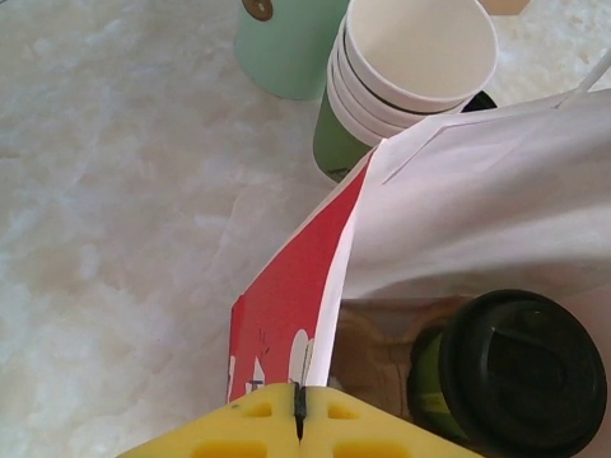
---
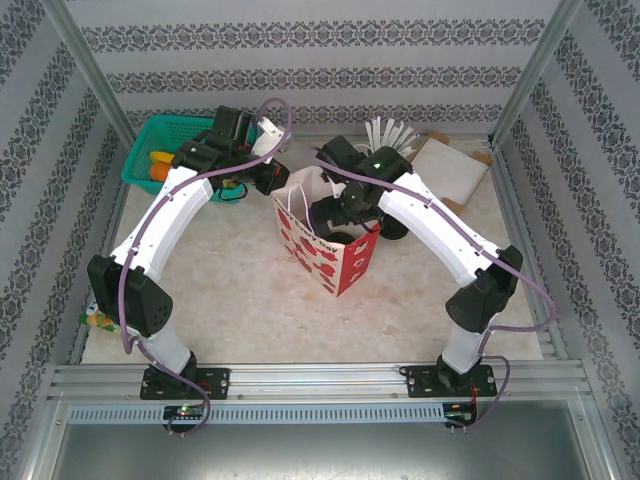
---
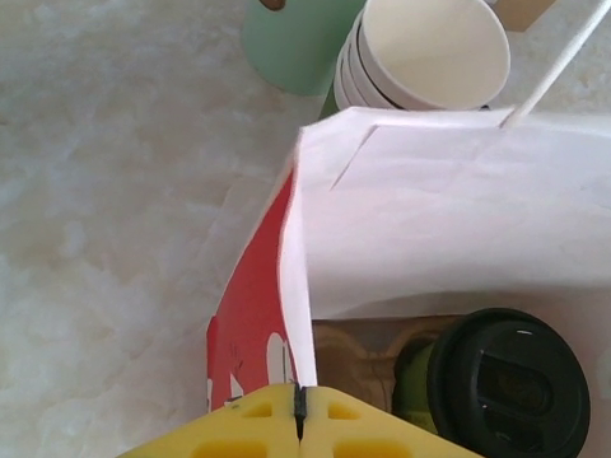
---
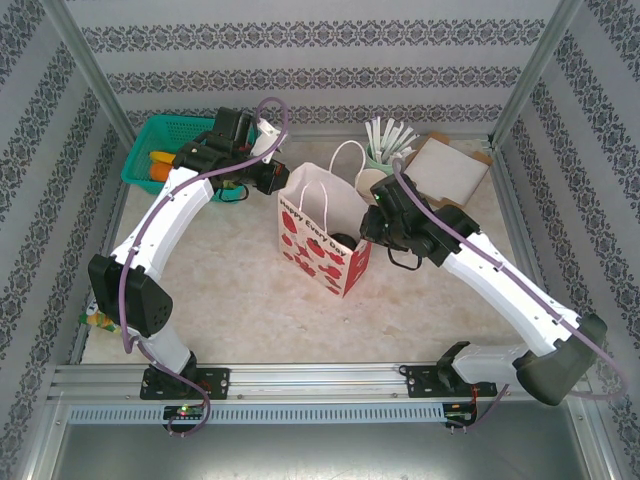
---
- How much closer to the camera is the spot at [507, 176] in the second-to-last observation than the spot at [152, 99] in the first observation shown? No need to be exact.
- 244 millimeters
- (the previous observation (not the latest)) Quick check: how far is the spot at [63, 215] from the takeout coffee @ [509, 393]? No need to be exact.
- 302 millimeters
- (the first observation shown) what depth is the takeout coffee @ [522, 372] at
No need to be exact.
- 254 millimeters
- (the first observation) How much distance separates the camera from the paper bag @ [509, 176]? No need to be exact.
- 176 millimeters
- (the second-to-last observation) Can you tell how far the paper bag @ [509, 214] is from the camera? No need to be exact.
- 189 millimeters
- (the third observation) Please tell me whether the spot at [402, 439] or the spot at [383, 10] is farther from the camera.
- the spot at [383, 10]
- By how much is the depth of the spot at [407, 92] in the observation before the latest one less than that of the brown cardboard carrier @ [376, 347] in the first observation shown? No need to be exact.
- 80 millimeters
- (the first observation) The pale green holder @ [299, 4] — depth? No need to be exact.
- 329 millimeters
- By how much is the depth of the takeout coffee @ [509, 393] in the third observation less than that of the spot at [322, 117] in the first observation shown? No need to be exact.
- 95 millimeters
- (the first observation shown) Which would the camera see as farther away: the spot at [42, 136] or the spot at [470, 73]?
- the spot at [42, 136]
